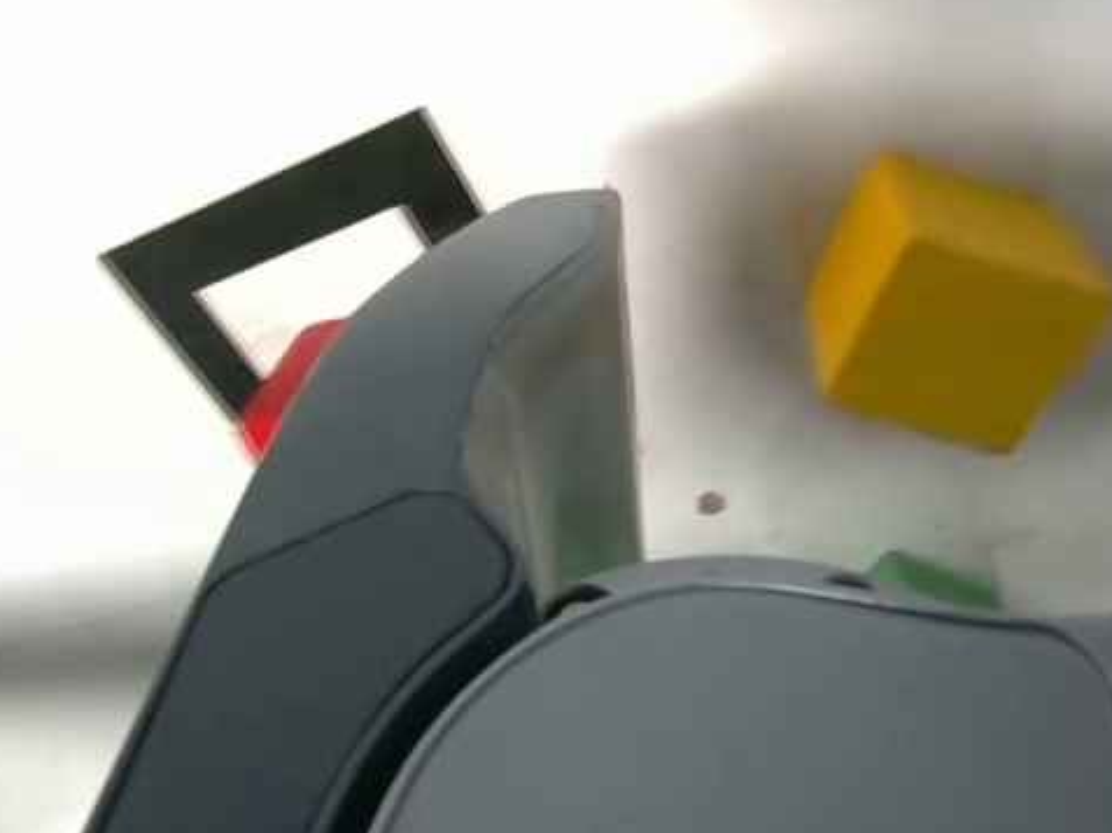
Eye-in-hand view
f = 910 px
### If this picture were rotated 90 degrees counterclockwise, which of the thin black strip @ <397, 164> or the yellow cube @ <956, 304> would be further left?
The thin black strip

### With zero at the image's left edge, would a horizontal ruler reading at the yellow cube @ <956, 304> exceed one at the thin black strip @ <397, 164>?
Yes

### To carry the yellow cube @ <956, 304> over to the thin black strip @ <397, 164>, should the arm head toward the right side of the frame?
No

